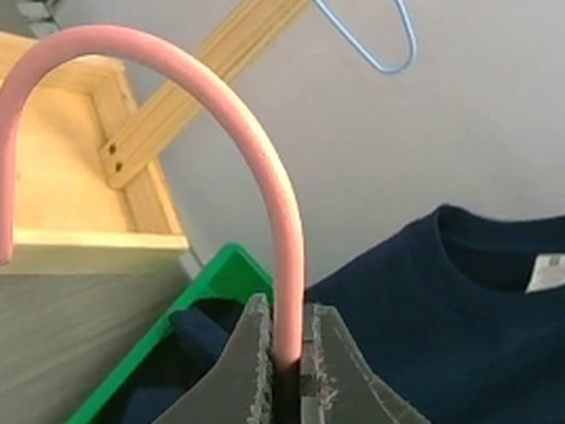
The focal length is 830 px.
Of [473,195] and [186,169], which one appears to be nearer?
[473,195]

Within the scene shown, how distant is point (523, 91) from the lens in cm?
74.3

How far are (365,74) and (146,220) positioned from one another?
263 mm

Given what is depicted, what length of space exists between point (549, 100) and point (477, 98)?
0.07m

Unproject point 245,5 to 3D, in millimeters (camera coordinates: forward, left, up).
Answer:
(732, 32, 182)

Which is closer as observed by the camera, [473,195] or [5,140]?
[5,140]

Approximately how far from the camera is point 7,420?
64.0cm

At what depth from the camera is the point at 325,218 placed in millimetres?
878

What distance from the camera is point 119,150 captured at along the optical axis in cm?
85.2

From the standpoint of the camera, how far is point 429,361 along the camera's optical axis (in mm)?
523

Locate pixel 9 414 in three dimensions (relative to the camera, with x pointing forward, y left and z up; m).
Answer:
(0.645, 0.210, -0.156)

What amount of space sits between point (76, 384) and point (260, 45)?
331 mm

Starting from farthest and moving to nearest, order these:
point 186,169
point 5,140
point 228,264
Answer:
point 186,169 > point 228,264 > point 5,140

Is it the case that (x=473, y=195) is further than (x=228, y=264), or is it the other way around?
(x=228, y=264)

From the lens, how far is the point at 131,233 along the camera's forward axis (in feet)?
2.53

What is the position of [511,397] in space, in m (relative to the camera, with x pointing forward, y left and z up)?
(0.519, -0.145, -0.117)

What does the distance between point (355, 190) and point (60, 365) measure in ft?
1.11

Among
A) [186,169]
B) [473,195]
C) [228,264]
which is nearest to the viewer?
[473,195]

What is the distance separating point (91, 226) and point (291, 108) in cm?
23.9

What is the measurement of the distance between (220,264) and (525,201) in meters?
0.30

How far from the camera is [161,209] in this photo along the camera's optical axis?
0.83 meters

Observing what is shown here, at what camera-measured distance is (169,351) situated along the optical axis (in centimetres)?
71.7

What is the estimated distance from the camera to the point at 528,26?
0.73 meters
